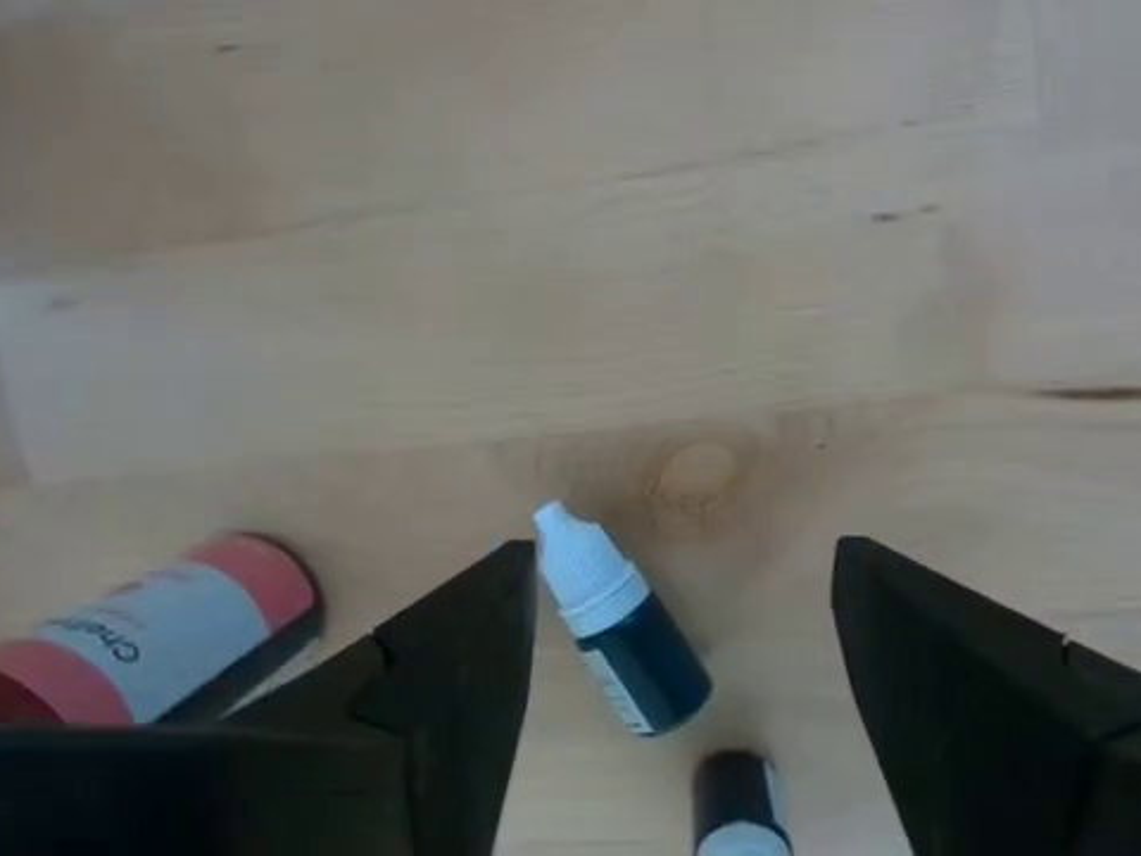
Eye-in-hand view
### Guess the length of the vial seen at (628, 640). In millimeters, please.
49 mm.

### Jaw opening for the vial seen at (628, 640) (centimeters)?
1.7 cm.

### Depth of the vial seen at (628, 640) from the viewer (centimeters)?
14.5 cm.

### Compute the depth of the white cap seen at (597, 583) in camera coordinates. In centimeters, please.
14.6 cm.

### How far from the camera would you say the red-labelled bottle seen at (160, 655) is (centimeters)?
12.7 cm.

